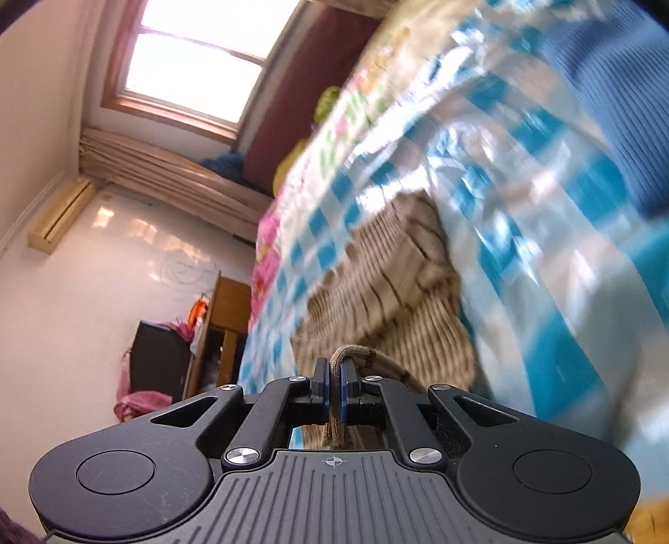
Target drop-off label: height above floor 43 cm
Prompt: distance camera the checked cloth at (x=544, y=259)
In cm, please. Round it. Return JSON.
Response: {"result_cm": 18}

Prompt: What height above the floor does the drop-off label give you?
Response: 43 cm

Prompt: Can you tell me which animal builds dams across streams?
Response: The beaver

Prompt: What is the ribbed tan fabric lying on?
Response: The blue and white checked covering

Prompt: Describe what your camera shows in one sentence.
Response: A black gripper holds part of a ribbed tan fabric above a blue and white checked covering, in a tilted view of a room with a bright window.

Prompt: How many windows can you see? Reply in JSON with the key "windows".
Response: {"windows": 1}

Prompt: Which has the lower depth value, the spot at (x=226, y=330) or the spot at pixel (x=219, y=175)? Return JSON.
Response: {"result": "spot at (x=226, y=330)"}

